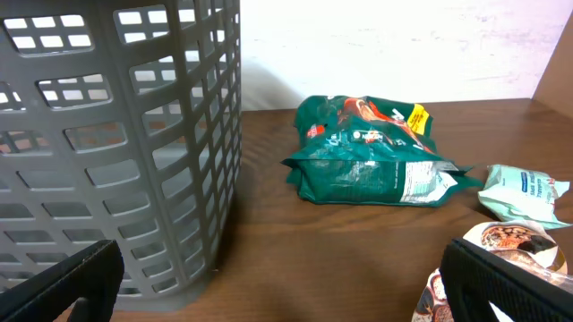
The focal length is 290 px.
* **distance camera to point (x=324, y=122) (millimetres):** 416
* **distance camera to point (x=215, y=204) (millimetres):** 258
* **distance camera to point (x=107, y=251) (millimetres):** 87
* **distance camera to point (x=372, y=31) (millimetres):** 547
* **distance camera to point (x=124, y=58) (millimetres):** 121
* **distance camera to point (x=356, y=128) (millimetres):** 346
